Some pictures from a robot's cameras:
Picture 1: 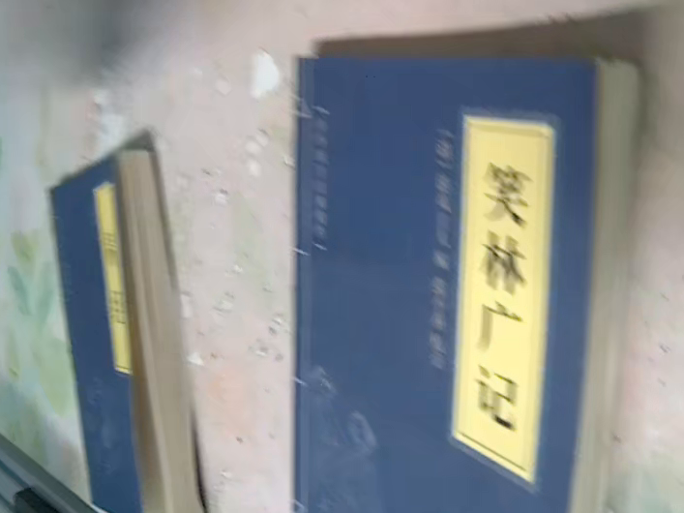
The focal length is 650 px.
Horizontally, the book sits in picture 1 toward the left.
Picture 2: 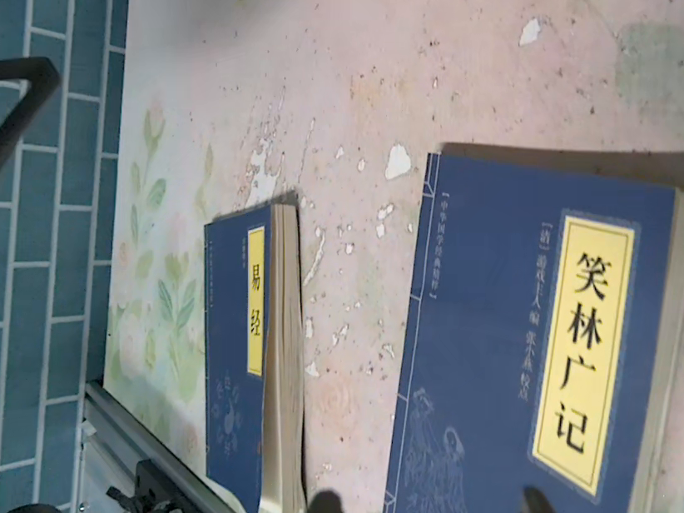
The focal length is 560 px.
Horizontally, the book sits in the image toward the right.
